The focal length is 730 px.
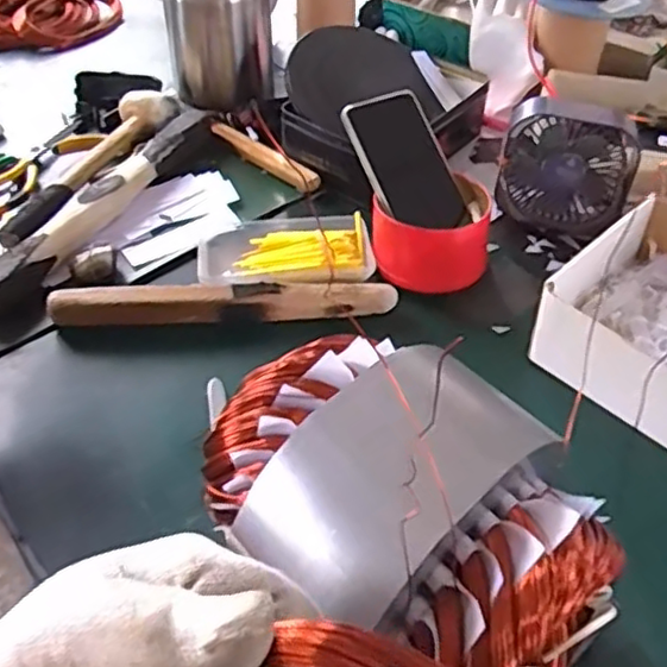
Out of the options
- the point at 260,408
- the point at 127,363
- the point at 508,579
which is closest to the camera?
the point at 508,579

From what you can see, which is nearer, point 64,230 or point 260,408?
point 260,408

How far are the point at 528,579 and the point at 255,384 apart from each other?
5.36 inches

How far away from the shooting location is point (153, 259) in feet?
2.206

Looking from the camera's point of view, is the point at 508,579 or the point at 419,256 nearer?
the point at 508,579

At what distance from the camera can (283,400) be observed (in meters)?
0.336

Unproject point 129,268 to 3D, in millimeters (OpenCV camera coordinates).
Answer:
(-185, -61, 659)

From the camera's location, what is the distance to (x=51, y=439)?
21.89 inches

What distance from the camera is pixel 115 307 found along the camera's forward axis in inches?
23.72

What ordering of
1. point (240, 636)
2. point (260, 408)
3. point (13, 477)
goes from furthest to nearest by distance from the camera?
1. point (13, 477)
2. point (260, 408)
3. point (240, 636)

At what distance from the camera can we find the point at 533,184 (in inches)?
27.50

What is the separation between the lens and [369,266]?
659 mm

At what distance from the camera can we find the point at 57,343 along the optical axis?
0.608 metres

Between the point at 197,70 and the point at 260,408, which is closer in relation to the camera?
the point at 260,408

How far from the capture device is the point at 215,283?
2.027 ft

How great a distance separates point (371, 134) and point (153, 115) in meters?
0.268

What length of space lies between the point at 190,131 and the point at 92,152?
0.351ft

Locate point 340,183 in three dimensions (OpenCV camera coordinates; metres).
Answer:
(0.007, -0.155, 0.735)

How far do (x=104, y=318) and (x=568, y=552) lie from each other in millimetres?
427

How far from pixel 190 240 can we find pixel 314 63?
0.253 meters

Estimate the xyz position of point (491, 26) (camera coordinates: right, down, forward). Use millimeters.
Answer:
(194, -375, 851)

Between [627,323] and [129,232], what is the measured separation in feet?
1.453

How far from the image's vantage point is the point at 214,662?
0.667 feet
